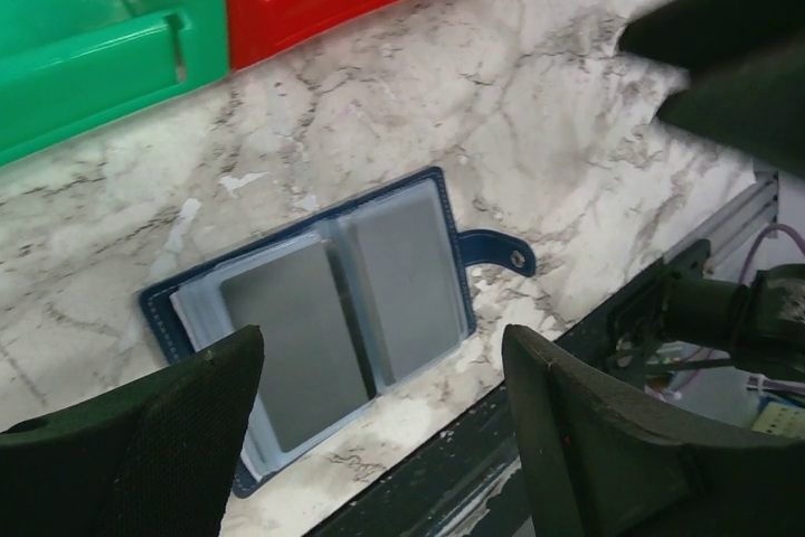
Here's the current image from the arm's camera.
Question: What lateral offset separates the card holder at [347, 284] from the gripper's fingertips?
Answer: 0.8 inches to the left

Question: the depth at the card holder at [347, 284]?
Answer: about 8.8 inches

